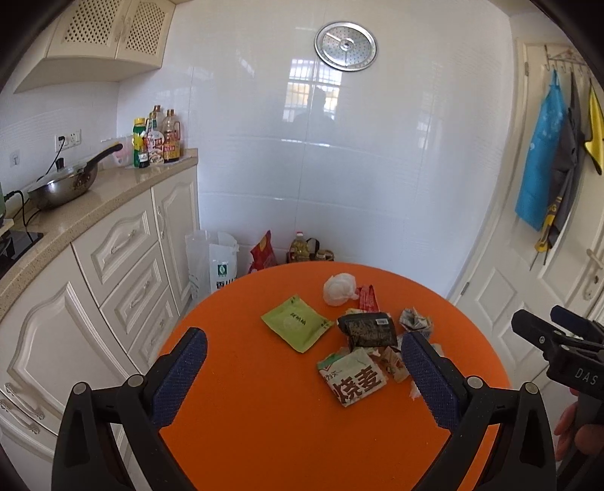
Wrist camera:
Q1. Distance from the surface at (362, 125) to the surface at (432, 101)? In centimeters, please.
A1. about 42.6 centimeters

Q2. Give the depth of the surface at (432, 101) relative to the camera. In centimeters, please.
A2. about 89.0 centimeters

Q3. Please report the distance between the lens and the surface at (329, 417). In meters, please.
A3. about 0.237 meters

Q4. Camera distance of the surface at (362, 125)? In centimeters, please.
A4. about 100.6 centimeters

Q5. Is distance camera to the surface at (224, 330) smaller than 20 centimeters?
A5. no

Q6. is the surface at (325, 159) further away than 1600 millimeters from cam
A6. no

